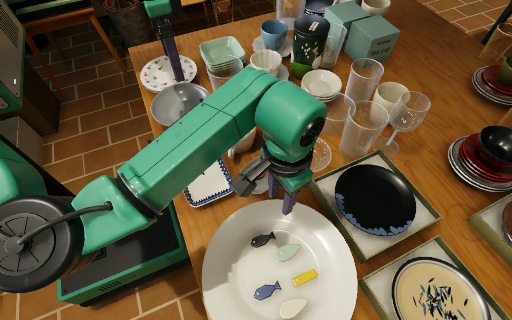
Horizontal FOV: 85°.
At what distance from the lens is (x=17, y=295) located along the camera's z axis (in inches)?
45.58

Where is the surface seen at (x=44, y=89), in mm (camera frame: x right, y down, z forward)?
(-1243, -414, 1632)

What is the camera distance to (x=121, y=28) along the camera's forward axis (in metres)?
1.910

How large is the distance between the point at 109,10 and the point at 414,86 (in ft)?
6.174

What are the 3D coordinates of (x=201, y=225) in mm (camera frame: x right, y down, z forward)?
(-116, 139, 589)

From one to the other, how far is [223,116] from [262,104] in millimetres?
47

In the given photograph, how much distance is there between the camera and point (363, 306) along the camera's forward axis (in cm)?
50.1

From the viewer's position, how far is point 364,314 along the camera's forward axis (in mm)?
494

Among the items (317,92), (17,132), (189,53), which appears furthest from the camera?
(17,132)

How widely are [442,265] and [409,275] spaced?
2.56 inches

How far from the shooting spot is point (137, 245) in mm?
1026

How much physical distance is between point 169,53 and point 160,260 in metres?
0.772

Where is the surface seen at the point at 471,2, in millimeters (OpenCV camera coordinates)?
(1880, -1374, 2421)

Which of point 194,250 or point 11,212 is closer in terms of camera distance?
point 11,212

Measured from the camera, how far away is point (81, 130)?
1.655 metres

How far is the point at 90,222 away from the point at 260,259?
34.3 cm

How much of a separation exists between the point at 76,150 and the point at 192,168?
1569 mm

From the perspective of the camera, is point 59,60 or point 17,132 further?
point 59,60

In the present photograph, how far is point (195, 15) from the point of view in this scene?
2351 millimetres

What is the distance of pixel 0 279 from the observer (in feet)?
0.803

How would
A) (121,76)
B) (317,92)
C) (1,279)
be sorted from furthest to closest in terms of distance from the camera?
(121,76)
(317,92)
(1,279)

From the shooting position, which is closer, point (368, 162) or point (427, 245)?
point (427, 245)

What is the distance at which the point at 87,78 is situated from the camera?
6.286ft
